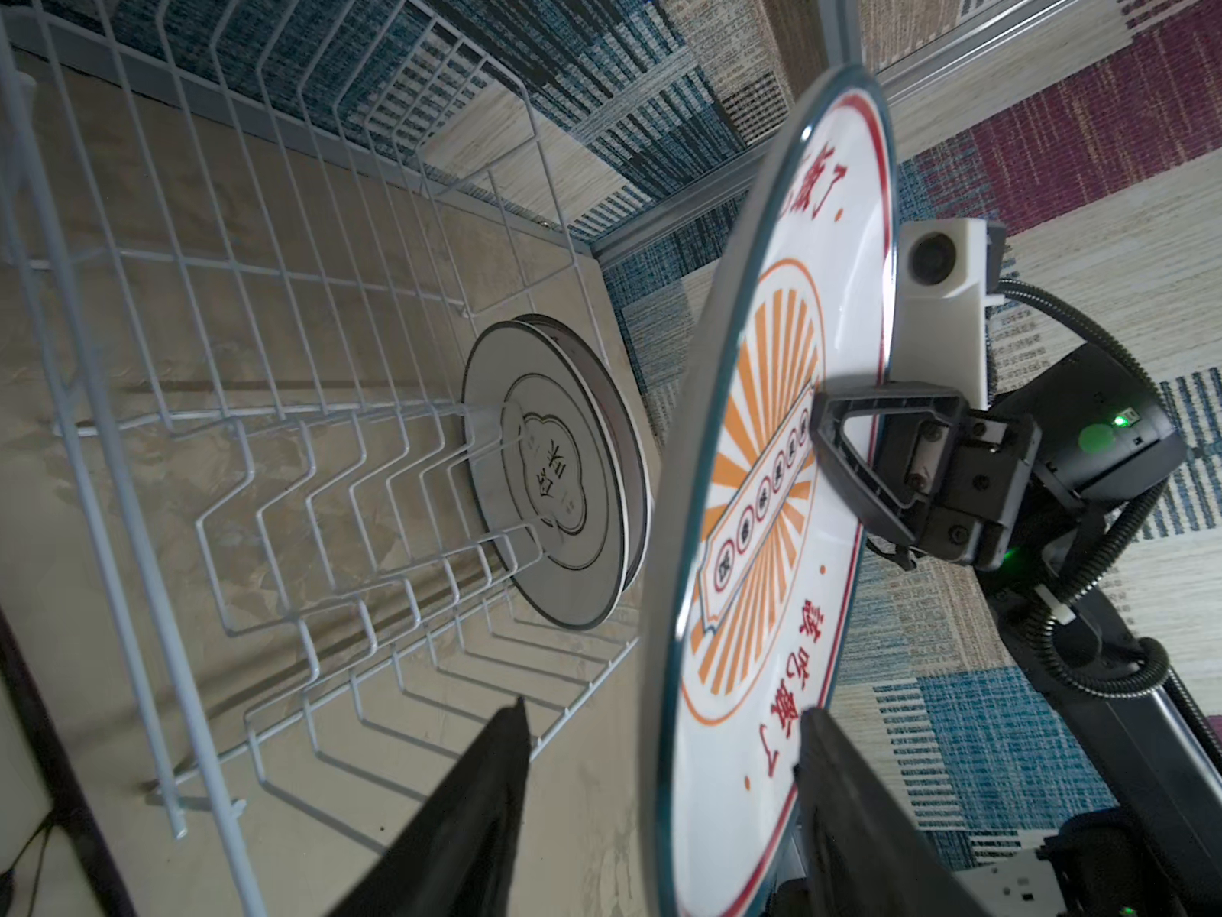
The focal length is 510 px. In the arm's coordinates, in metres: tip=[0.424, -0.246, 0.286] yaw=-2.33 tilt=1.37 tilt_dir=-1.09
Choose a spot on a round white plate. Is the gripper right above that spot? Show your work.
Round white plate: pixel (551, 482)
Going straight down, the gripper lands at: (95, 832)
Offset right in the picture ≈ 0.110 m
Offset up in the picture ≈ 0.191 m
Picture right, in the arm's axes = (cos(yaw), sin(yaw)) = (cos(-2.33), sin(-2.33)) = (-0.688, -0.725)
Picture up, in the arm's axes = (-sin(yaw), cos(yaw)) = (0.725, -0.688)
Move = offset right × picture right + offset up × picture up = 0.110 × (-0.688, -0.725) + 0.191 × (0.725, -0.688) = (0.063, -0.211) m
Target = tip + move = (0.424, -0.246) + (0.063, -0.211) = (0.487, -0.457) m
Length of the move = √(0.063² + (-0.211)²) = 0.220 m
Lined up (within 0.02 m)? 0.220 ≥ 0.02, so no
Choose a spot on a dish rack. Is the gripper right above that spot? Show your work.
Dish rack: pixel (291, 371)
Going straight down, the gripper lands at: (95, 832)
Offset right in the picture ≈ -0.033 m (measured in the arm's xy plane; from this camera angle, the point appears right of the landing spot)
Offset up in the picture ≈ 0.216 m
Picture right, in the arm's axes = (cos(yaw), sin(yaw)) = (cos(-2.33), sin(-2.33)) = (-0.688, -0.725)
Picture up, in the arm's axes = (-sin(yaw), cos(yaw)) = (0.725, -0.688)
Move = offset right × picture right + offset up × picture up = -0.033 × (-0.688, -0.725) + 0.216 × (0.725, -0.688) = (0.179, -0.125) m
Target = tip + move = (0.424, -0.246) + (0.179, -0.125) = (0.603, -0.371) m
Length of the move = √(0.179² + (-0.125)²) = 0.218 m
Lined up (within 0.02 m)? 0.218 ≥ 0.02, so no
